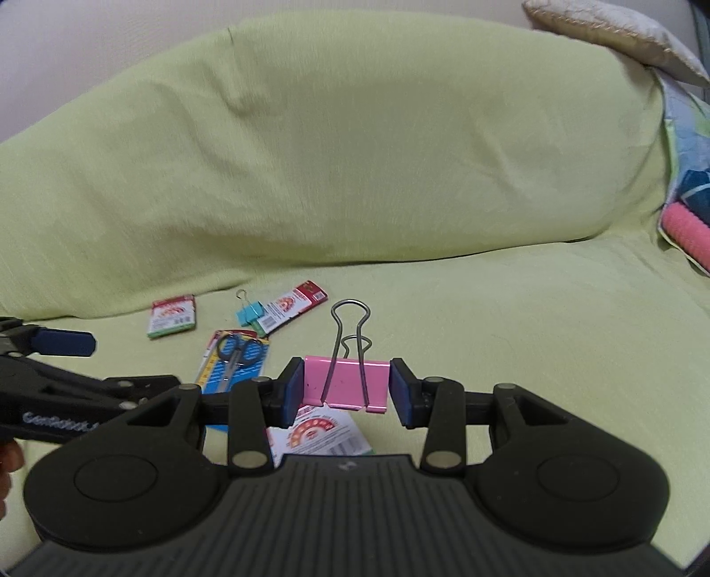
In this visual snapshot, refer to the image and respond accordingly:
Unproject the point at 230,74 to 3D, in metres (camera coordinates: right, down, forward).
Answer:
(-0.192, -0.330, 0.443)

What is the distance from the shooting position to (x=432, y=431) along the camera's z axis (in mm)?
66

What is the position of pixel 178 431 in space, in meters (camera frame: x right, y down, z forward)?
(-0.038, 0.035, 0.061)

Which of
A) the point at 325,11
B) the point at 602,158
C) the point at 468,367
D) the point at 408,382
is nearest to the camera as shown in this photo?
the point at 408,382

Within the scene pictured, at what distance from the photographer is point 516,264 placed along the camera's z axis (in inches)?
20.13

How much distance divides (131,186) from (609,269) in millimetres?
875

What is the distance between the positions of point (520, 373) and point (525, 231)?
0.33 meters

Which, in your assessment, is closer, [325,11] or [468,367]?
[468,367]

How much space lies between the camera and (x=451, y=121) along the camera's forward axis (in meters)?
0.47

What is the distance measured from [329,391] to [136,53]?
0.97m

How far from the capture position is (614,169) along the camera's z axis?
0.50m

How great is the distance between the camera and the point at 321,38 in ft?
1.37

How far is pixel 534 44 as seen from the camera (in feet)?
1.40

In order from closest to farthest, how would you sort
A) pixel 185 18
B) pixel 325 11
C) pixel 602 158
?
pixel 325 11
pixel 602 158
pixel 185 18

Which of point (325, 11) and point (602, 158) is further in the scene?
point (602, 158)

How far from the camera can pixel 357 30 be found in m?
0.42

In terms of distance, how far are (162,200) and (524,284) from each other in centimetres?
61.1

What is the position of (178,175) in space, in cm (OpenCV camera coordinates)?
(-28.7, -16.9, 48.8)

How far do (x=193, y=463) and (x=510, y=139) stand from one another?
0.59 metres

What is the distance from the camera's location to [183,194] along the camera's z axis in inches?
19.58

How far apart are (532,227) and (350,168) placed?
1.164ft

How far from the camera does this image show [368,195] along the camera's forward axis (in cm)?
52.1

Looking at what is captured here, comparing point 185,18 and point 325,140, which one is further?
point 185,18
